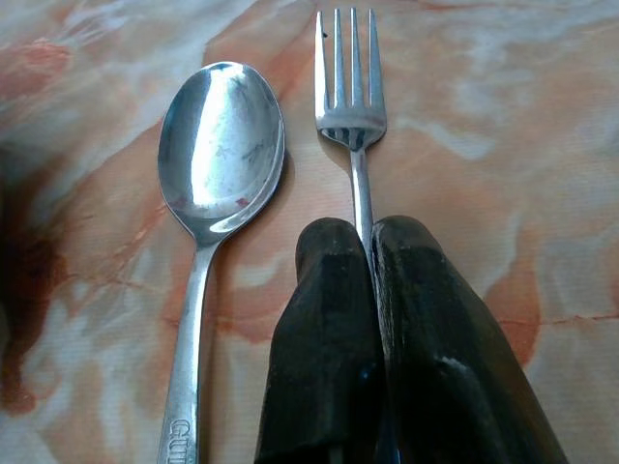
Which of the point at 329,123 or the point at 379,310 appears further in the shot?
the point at 329,123

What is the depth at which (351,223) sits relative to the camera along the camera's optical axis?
0.113m

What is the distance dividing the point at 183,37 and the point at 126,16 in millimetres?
42

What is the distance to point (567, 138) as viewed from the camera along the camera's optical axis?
0.379ft

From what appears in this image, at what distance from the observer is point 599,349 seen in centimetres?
8.6

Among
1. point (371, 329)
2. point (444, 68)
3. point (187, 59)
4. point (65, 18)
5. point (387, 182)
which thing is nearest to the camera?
point (371, 329)

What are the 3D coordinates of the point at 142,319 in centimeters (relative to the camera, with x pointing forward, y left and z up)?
(10.5, 4.5, -2.4)

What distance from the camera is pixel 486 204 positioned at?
0.108 metres

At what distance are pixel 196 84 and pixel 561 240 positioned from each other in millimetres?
115

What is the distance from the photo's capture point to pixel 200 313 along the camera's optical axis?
0.101 m

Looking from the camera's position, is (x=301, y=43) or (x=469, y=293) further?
(x=301, y=43)

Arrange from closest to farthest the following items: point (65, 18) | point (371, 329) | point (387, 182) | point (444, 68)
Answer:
point (371, 329)
point (387, 182)
point (444, 68)
point (65, 18)

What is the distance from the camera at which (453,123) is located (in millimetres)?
125

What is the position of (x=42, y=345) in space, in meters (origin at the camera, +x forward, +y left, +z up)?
(0.108, 0.074, -0.032)

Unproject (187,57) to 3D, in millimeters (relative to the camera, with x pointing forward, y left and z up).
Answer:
(167, 53, 75)

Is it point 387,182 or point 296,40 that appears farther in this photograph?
point 296,40

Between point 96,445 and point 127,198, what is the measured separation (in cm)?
7.2

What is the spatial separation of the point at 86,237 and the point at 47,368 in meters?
0.040

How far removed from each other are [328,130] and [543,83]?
73 mm

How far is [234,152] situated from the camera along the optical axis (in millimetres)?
118

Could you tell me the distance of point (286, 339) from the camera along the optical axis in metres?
0.066

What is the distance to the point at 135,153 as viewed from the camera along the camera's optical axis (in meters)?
0.139

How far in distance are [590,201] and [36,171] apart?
0.182 meters
